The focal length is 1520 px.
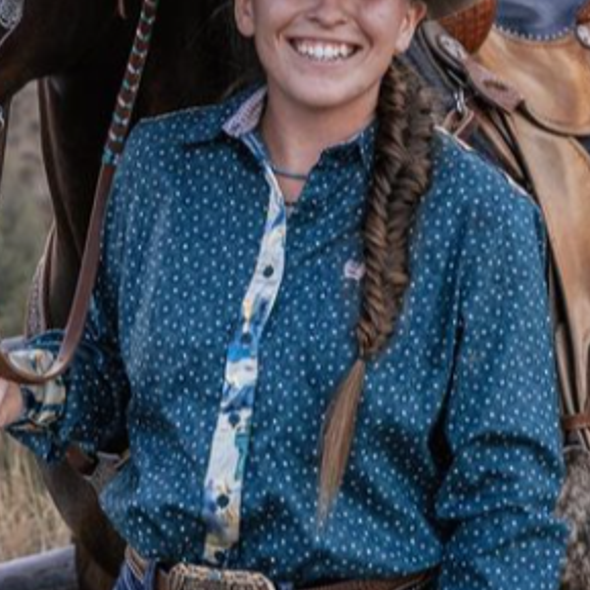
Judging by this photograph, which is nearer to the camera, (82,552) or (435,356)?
(435,356)

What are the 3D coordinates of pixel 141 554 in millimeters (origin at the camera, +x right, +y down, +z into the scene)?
(-176, 296, 1761)

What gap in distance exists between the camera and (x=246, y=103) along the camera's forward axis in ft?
5.82

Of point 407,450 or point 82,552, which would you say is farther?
point 82,552

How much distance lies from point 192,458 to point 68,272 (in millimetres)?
699

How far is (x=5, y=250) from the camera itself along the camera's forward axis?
20.0m

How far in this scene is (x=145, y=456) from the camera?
1.74 metres

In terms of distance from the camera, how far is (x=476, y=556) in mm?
1627

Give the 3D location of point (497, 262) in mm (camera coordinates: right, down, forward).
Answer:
(215, -36, 1647)

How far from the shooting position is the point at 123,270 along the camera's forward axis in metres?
1.81

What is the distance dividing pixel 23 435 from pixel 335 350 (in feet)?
1.49

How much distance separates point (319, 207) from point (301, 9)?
0.22m

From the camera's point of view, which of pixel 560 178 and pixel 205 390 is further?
pixel 560 178

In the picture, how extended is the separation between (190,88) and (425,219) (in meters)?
0.63

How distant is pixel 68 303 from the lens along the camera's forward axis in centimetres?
228

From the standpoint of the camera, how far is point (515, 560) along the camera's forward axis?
1622 millimetres

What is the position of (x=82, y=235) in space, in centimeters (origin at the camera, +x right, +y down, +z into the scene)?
(-31, -9, 224)

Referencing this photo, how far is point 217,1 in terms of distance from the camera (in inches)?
84.9

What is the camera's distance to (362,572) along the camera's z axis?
5.40ft

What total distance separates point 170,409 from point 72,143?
2.14ft

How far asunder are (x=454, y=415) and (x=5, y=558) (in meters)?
3.21
